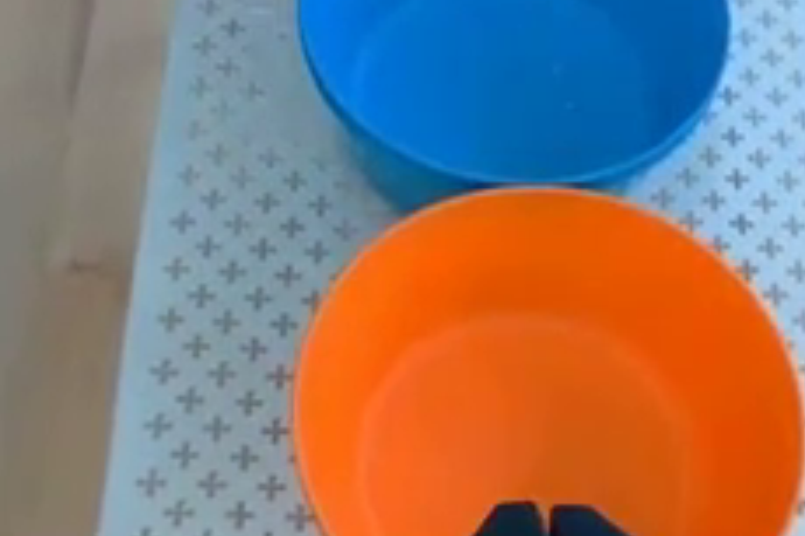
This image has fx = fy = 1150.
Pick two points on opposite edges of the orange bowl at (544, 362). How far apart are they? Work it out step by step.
Real span ≈ 11.5 cm
Edge pixels: (297, 410), (797, 384)
Span in the image = √((797 − 297)² + (410 − 384)²) = 501 px
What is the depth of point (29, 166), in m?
0.493
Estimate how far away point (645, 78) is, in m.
0.341
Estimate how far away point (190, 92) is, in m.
0.354
